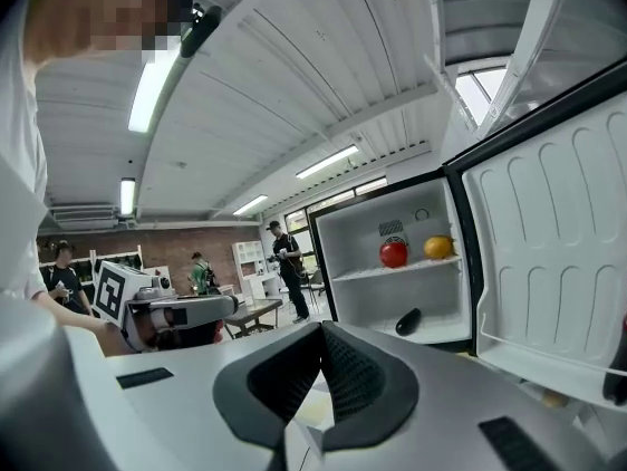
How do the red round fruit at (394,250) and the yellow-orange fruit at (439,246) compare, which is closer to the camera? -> The closer one is the yellow-orange fruit.
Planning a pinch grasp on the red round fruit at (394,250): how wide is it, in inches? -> My estimate is 3.1in.
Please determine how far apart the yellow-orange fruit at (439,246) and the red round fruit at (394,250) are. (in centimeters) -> Around 11.6cm.
